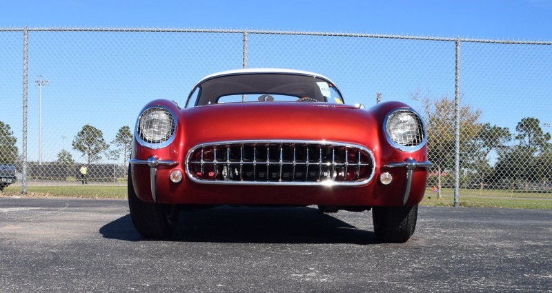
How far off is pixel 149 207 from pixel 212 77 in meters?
1.93

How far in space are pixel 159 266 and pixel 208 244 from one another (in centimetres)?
65

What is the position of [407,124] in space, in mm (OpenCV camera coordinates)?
(769, -129, 2977)

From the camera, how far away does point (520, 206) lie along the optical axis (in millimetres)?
8414

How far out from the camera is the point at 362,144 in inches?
111

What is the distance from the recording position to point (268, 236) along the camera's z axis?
3357 millimetres

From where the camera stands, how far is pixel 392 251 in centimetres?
281

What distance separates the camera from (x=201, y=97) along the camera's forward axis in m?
4.52

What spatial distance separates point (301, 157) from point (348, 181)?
289 mm

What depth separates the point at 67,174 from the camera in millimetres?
10086

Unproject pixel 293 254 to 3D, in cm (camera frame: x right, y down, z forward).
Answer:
(9, 56, 265)

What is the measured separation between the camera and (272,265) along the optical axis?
92.7 inches

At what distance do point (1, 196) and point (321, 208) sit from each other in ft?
16.9

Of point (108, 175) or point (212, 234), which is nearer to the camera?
point (212, 234)

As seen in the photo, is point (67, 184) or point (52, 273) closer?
point (52, 273)

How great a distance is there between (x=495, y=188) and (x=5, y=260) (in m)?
8.67

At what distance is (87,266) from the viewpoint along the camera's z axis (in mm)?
2285

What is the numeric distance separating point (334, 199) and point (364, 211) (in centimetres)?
313

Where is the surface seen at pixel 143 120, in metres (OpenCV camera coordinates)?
(-0.78, -0.15, 2.99)

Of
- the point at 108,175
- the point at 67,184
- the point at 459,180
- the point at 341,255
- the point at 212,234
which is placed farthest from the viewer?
the point at 67,184

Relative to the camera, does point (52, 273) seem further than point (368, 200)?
No

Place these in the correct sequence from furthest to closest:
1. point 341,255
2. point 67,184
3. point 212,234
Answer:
point 67,184 → point 212,234 → point 341,255

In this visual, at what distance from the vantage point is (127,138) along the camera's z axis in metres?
5.31
